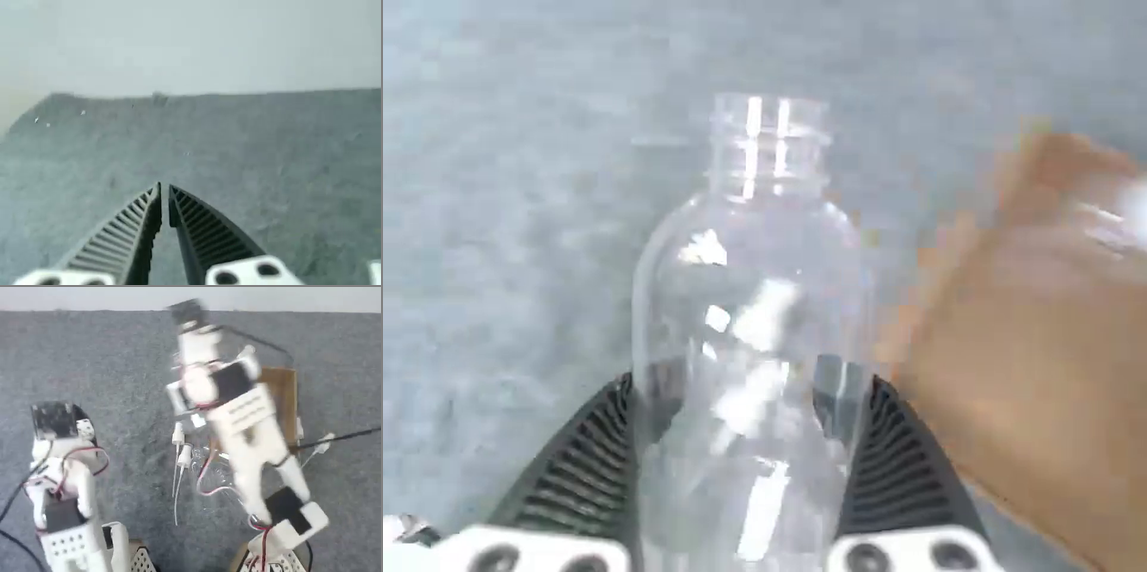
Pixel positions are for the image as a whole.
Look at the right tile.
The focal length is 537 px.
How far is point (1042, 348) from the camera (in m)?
0.278
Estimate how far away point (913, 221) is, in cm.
28.8
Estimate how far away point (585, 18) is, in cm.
31.0
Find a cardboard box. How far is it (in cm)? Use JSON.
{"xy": [1051, 357], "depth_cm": 27.7}
